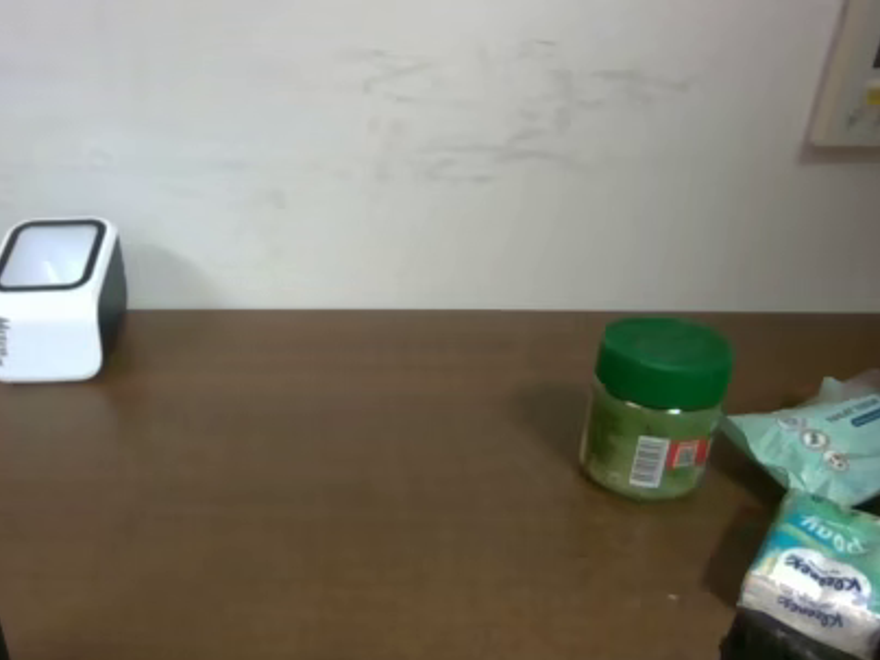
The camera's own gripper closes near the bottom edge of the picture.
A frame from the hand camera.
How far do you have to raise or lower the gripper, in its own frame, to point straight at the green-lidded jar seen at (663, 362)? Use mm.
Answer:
62 mm down.
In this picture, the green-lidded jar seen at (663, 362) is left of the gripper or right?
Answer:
Right.
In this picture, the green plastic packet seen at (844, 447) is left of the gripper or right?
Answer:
Right.
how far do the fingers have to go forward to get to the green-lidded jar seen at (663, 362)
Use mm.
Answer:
About 254 mm.
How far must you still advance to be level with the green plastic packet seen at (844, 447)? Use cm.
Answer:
About 25.5 cm.
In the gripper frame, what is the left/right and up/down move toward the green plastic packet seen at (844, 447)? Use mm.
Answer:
257 mm to the right, 111 mm down.
